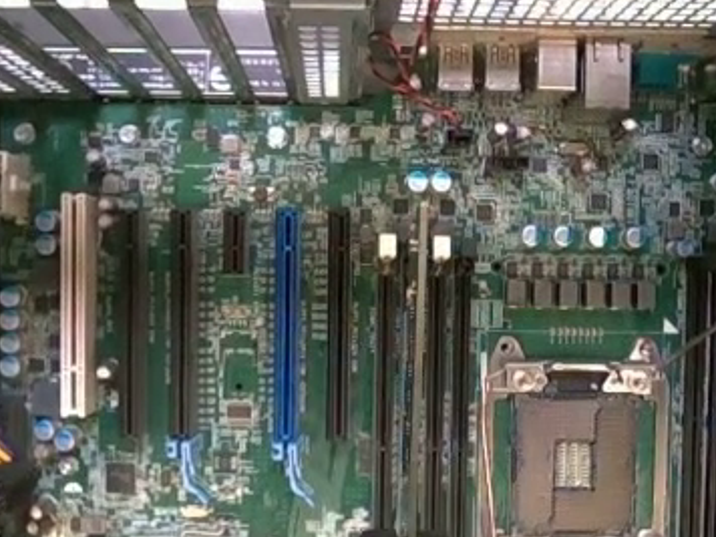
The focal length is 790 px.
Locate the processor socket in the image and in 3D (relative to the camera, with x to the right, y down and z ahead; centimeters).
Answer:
[572, 465], at (8.6, 8.0, 31.6)

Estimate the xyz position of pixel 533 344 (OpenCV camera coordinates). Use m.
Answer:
(0.071, 0.031, 0.318)

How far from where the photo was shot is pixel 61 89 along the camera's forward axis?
29.8 cm

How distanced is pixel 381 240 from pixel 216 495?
12.2 cm

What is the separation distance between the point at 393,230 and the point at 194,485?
0.127 metres

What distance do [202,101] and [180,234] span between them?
2.15 inches

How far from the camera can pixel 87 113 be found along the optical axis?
1.038 feet

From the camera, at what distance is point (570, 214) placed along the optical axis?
320 mm

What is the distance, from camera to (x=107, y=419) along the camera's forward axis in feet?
1.029

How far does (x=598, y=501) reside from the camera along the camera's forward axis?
0.316 metres

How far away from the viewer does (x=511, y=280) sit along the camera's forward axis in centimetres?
31.2

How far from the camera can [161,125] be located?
317 millimetres

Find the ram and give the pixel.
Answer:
(421, 344)

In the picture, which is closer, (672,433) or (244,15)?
(244,15)

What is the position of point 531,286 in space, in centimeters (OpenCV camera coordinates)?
(6.9, 0.7, 31.6)

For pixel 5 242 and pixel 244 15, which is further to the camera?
pixel 5 242

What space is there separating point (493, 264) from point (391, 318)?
4.7cm

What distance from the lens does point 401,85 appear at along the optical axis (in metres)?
0.313
